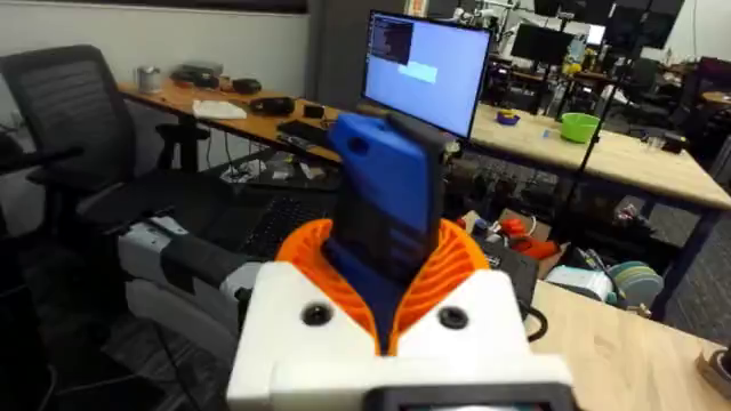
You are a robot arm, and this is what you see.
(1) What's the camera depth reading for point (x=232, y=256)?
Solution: 1.5 feet.
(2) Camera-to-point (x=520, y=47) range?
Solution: 15.8 feet.
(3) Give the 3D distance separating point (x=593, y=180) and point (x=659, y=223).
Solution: 5.6 feet.
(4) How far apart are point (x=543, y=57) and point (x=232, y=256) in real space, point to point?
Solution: 16.6 feet.
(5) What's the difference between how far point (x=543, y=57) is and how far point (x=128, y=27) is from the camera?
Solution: 9.1 feet.
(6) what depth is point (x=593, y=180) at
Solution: 6.6 feet.
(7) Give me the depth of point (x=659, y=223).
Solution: 10.6 feet.
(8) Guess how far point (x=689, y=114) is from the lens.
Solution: 17.0 feet.
